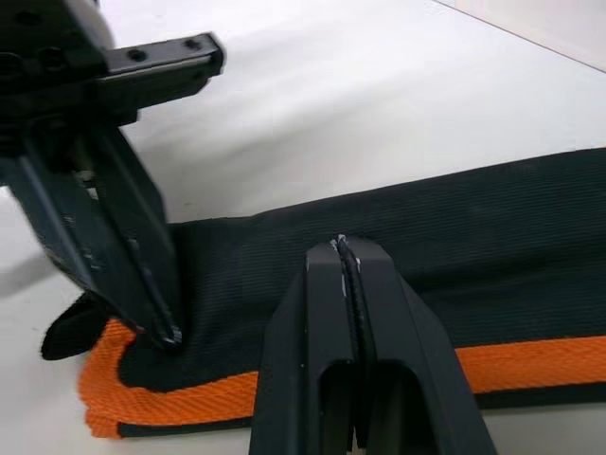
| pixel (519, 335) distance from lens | 0.090 meters. |
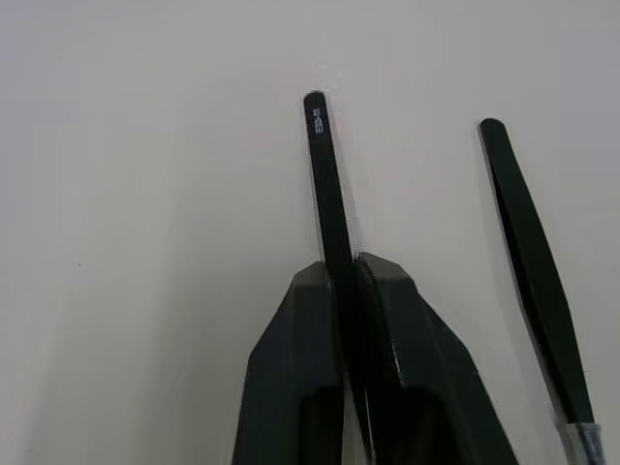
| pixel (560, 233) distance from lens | 0.103 meters. |
